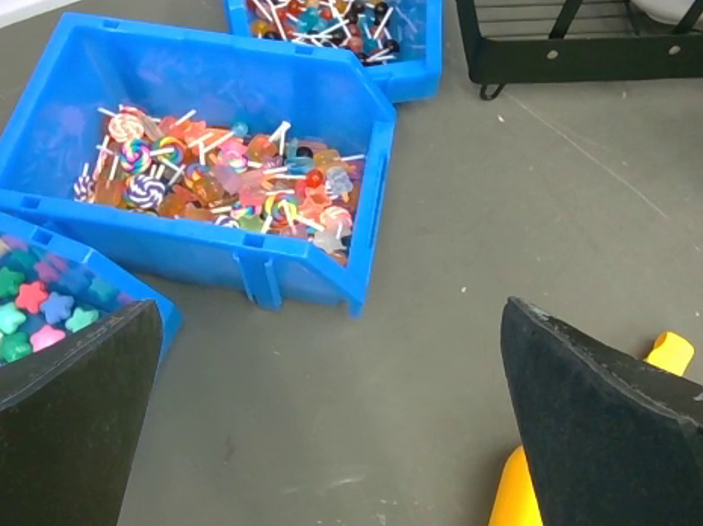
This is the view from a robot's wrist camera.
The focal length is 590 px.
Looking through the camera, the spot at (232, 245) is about 329 millimeters away.
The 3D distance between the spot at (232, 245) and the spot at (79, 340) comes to 220 millimeters.
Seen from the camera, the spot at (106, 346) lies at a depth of 114 millimeters.
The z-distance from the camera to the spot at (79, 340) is 111 millimeters.
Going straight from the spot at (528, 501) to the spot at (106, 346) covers 291 millimeters.
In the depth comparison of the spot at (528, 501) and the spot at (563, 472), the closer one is the spot at (563, 472).
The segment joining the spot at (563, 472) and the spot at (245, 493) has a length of 309 millimeters.
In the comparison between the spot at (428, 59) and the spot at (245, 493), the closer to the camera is the spot at (245, 493).
